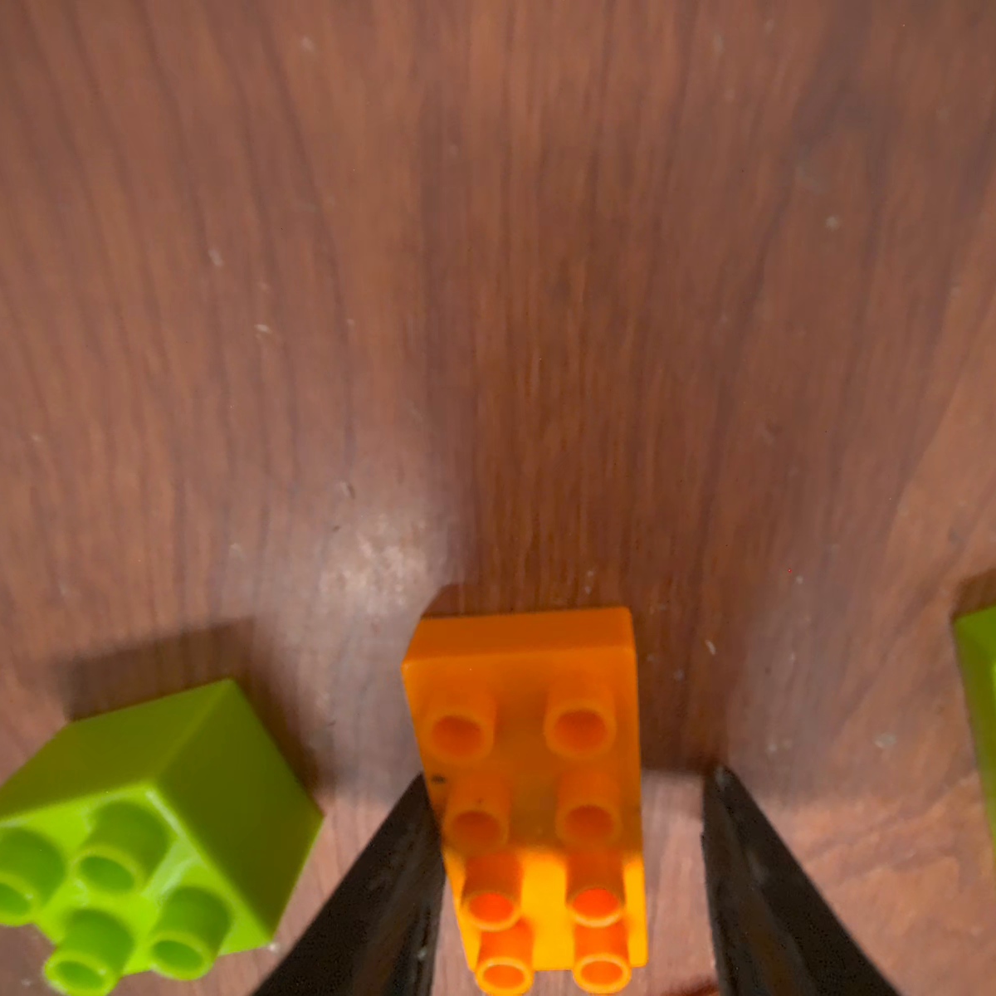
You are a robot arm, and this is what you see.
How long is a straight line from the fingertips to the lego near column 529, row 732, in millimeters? 27mm
